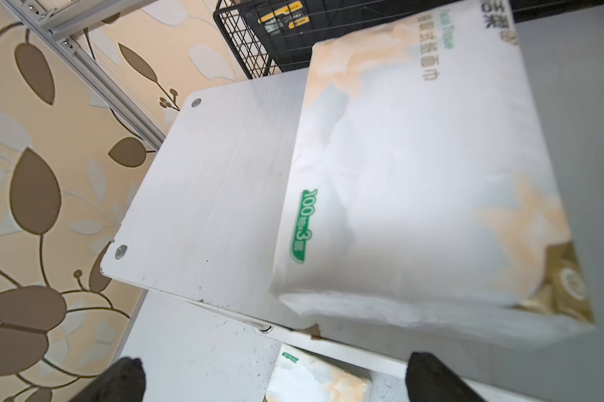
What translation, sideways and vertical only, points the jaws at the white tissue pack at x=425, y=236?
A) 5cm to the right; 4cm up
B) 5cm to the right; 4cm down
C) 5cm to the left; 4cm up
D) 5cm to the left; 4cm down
A) 5cm to the right; 4cm up
